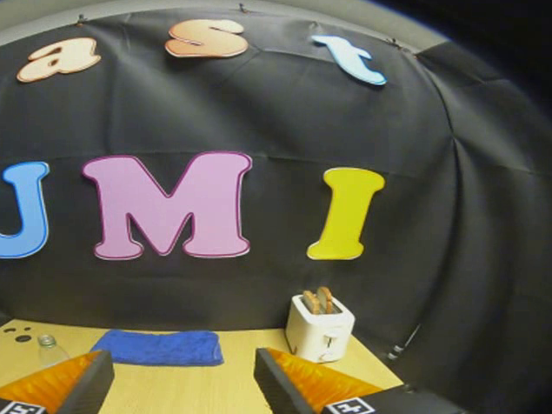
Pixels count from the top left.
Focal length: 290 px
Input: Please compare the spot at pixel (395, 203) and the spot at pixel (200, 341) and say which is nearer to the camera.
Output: The spot at pixel (200, 341).
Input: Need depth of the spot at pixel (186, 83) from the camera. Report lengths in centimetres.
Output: 67.0 cm.
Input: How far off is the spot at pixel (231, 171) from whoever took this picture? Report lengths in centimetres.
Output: 70.3 cm.
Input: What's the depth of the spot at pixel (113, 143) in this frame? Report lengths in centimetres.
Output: 61.8 cm.
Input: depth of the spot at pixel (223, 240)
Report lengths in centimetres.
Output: 70.9 cm.
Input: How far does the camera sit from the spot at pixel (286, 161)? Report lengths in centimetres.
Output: 74.5 cm.
